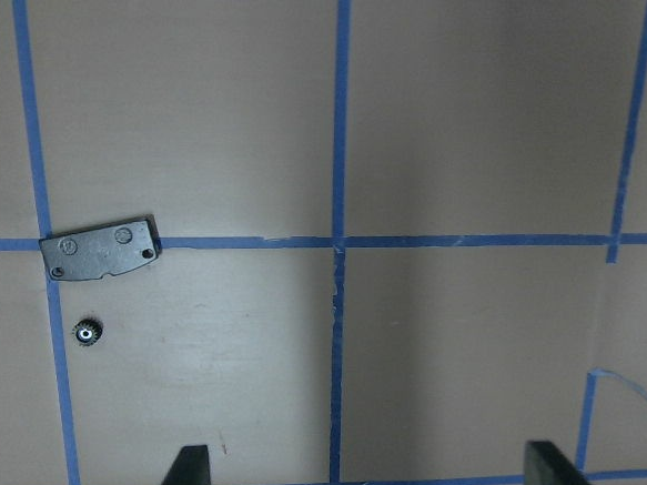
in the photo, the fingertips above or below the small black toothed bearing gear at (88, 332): below
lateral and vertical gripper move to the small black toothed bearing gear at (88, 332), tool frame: 213 millimetres left, 27 millimetres down
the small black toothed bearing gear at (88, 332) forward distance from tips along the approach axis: 270 millimetres
